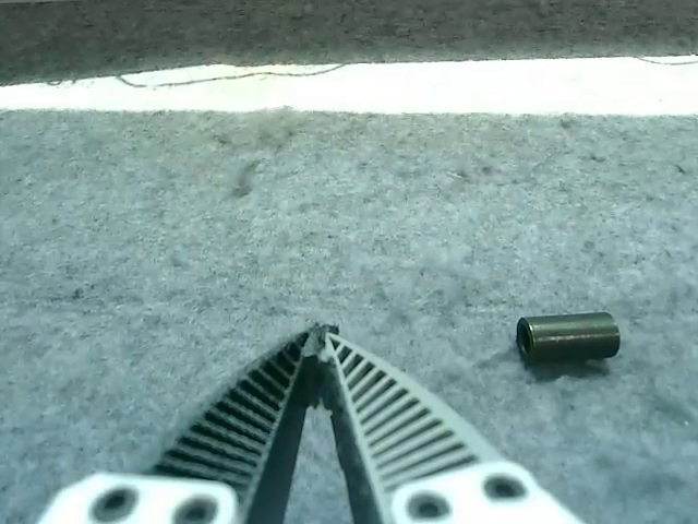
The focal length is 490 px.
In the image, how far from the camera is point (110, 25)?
0.387m

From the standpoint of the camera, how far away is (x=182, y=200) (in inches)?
10.55

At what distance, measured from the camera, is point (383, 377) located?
0.109 meters

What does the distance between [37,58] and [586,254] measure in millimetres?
397

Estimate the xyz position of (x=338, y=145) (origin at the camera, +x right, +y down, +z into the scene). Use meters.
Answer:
(-0.006, -0.067, 0.288)

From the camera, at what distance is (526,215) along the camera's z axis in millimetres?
248

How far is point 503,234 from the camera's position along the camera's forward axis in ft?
0.794

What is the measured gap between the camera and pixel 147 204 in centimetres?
26.8

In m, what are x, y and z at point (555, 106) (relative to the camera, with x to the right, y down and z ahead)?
(0.125, -0.093, 0.299)

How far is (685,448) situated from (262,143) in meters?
0.250

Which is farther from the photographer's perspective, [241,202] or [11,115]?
[11,115]

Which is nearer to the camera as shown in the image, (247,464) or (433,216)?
(247,464)

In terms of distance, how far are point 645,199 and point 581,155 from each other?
0.134 feet

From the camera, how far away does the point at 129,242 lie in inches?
9.91

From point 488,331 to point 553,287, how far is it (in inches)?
1.53

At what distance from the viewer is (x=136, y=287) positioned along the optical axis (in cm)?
23.5

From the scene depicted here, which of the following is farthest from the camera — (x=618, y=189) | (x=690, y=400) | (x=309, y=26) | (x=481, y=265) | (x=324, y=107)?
(x=309, y=26)

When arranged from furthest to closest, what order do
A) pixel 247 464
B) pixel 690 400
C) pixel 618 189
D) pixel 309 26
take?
1. pixel 309 26
2. pixel 618 189
3. pixel 690 400
4. pixel 247 464

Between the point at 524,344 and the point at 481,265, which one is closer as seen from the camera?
the point at 524,344

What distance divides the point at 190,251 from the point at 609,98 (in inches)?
10.29

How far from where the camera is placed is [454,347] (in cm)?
20.7

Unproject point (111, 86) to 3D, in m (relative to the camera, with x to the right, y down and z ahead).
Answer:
(-0.162, -0.119, 0.337)

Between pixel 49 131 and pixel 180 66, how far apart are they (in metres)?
0.097
